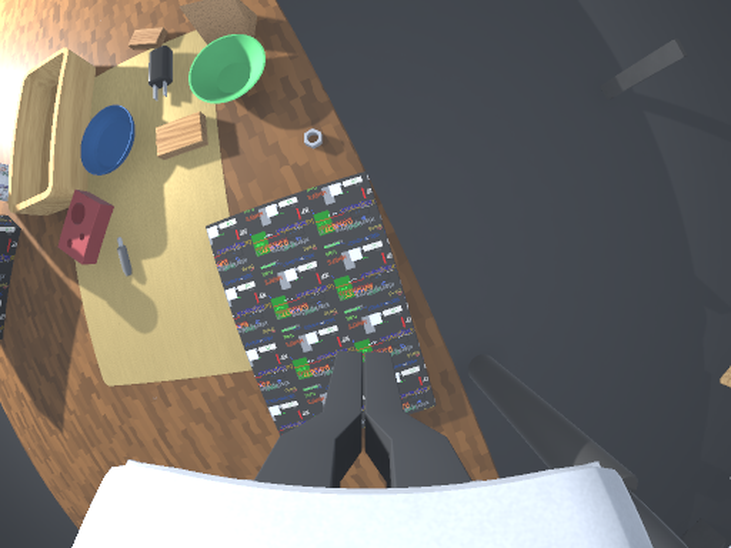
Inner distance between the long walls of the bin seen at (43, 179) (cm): 8.4
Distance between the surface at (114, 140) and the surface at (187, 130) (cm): 10.8
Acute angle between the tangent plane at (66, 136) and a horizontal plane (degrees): 90
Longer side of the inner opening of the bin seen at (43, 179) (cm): 17.9
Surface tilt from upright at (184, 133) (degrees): 90
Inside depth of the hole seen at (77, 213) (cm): 2.2
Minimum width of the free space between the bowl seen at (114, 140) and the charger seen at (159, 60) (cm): 3.0
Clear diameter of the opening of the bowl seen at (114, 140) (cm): 7.9
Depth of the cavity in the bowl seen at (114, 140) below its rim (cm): 1.8
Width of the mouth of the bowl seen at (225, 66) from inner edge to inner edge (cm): 7.8
